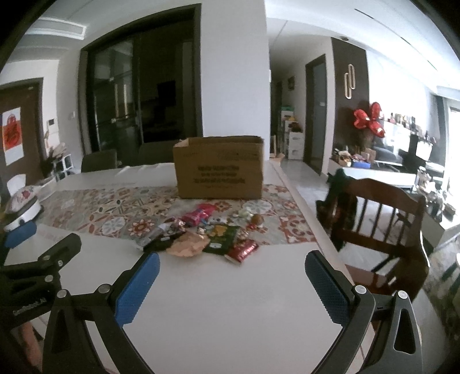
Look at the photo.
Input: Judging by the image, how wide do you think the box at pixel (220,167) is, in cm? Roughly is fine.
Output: Close to 23 cm.
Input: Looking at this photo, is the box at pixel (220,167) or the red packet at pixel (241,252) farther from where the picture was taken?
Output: I'd go with the box.
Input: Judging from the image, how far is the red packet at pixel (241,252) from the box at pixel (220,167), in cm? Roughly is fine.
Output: I get 23 cm.
